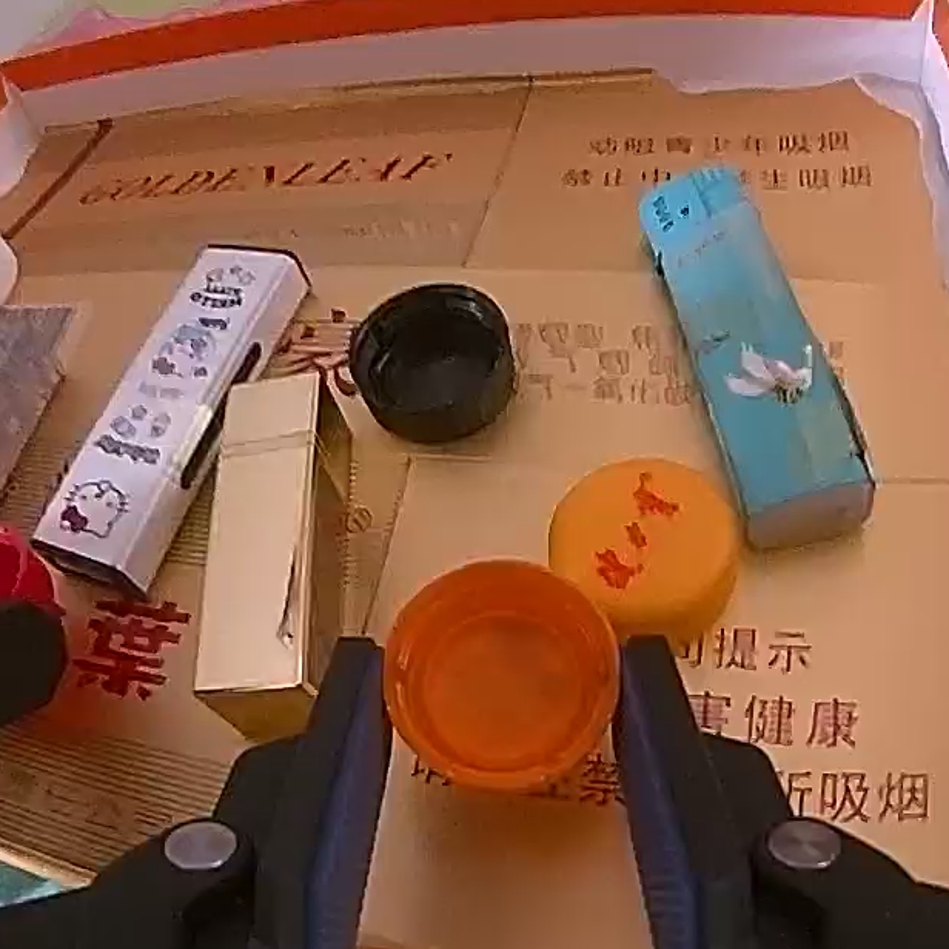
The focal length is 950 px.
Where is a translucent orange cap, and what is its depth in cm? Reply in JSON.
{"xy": [506, 686], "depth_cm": 12.0}
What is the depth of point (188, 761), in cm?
14.4
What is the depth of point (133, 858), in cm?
7.5
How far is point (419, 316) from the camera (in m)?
0.181
